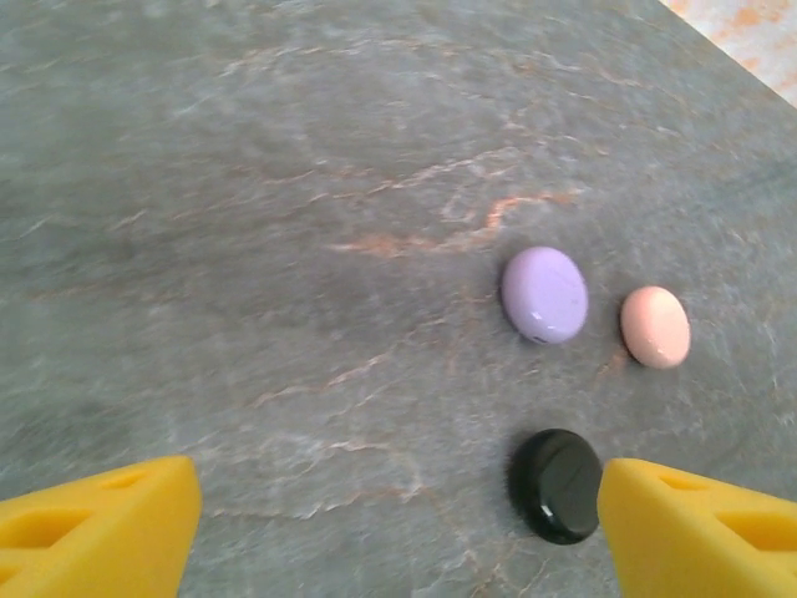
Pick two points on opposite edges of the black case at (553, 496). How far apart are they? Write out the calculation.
Actual span ~ 4.7 cm
Endpoints: (550, 540), (558, 429)
Span in pixels = sqrt((558 - 550)**2 + (540 - 429)**2) = 111 px
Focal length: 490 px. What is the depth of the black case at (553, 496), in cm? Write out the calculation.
Depth = focal length * actual span / span in pixels = 490 * 4.7 / 111 = 20.7 cm
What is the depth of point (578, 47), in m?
0.35
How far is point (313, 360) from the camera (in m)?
0.19
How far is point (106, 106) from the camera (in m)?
0.17
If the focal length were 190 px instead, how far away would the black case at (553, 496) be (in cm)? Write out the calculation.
Depth = focal length * actual span / span in pixels = 190 * 4.7 / 111 = 8.0 cm
